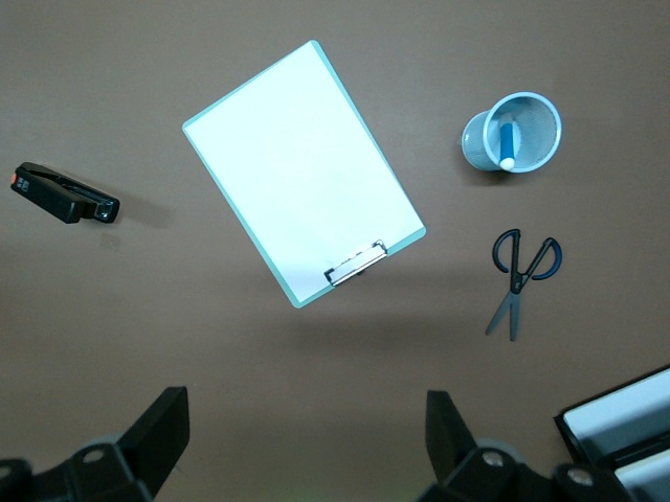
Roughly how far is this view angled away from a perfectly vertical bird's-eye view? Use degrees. 8
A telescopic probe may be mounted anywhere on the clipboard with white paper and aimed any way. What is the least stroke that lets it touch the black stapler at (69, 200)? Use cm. 13
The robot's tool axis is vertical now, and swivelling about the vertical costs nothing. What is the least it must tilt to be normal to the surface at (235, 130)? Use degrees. 0
